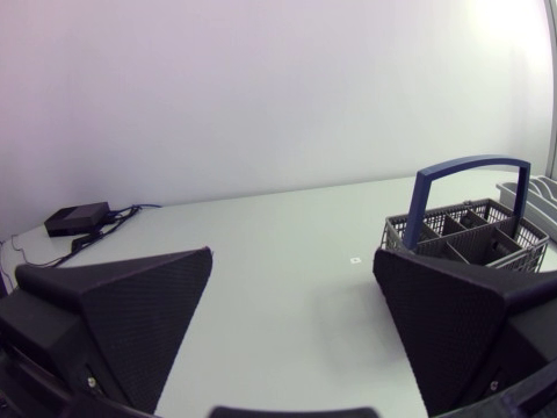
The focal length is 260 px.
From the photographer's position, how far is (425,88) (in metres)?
0.689

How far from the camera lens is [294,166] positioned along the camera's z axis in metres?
0.778

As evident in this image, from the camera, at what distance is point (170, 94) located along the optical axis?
0.653m

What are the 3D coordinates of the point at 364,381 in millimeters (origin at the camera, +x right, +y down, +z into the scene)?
(94, 199, 242)

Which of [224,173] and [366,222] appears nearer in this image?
[366,222]

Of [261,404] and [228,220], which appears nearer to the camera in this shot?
[261,404]

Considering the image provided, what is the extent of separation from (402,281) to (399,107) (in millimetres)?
793

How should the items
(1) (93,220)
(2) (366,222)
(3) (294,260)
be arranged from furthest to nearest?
(1) (93,220)
(2) (366,222)
(3) (294,260)

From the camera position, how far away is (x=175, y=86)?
0.645 m

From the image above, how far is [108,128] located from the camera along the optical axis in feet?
2.207

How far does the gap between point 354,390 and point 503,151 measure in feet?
3.726

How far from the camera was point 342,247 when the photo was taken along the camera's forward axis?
0.498 meters

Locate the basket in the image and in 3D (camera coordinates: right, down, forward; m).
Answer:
(469, 232), at (0.239, 0.035, 0.267)

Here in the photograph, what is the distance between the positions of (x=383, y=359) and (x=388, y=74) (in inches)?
29.12

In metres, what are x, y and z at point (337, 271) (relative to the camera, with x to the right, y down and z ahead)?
(0.099, 0.108, 0.435)

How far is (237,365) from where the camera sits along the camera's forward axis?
0.938 ft

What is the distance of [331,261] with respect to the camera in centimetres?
46.3

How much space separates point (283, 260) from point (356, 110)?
0.501m
